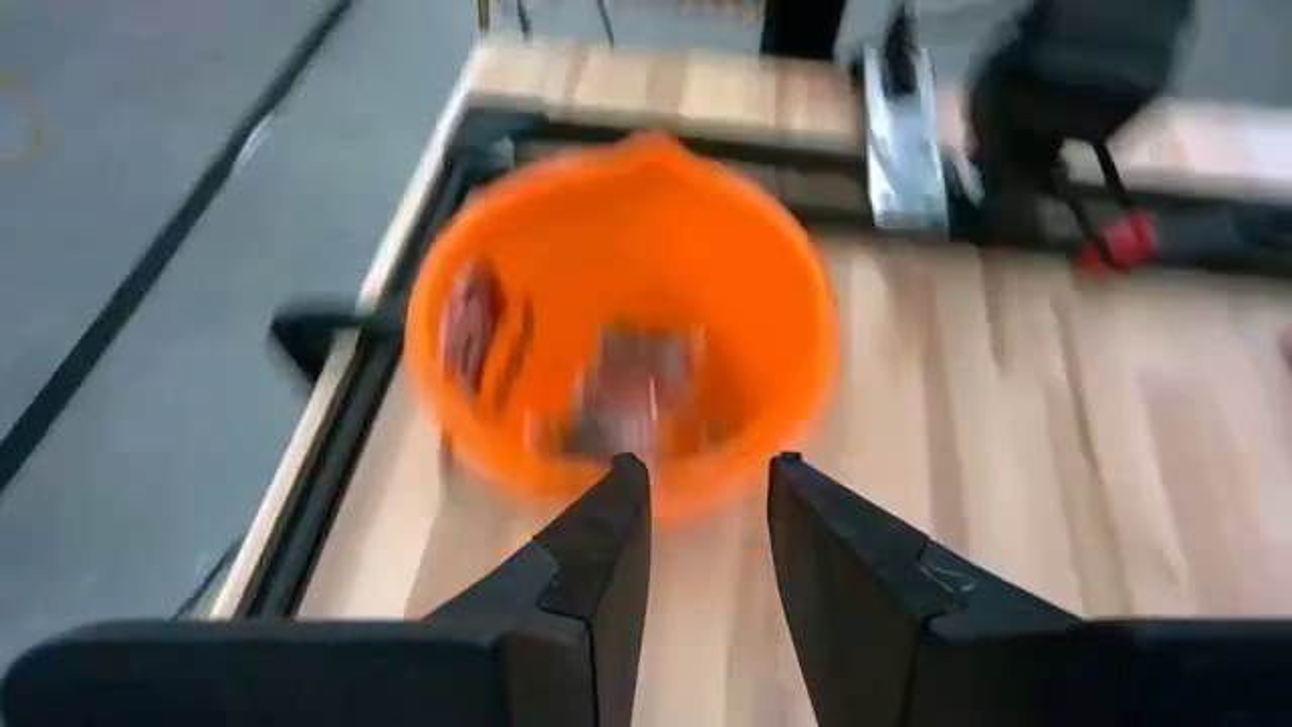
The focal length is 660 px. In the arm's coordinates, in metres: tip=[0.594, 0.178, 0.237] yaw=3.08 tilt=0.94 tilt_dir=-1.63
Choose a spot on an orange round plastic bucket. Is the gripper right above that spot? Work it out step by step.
Orange round plastic bucket: pixel (626, 233)
Going straight down, the gripper lands at: (676, 692)
Error right in the picture ≈ -0.024 m
Error up in the picture ≈ 0.192 m
Picture right, in the arm's axes = (cos(yaw), sin(yaw)) = (cos(3.08), sin(3.08)) = (-0.998, 0.062)
Picture up, in the arm's axes = (-sin(yaw), cos(yaw)) = (-0.062, -0.998)
Move = error right × picture right + error up × picture up = -0.024 × (-0.998, 0.062) + 0.192 × (-0.062, -0.998) = (0.012, -0.193) m
Goal = tip + move = (0.594, 0.178) + (0.012, -0.193) = (0.606, -0.015) m
Distance to move = √(0.012² + (-0.193)²) = 0.193 m
Lined up (within 0.02 m)? 0.193 ≥ 0.02, so no
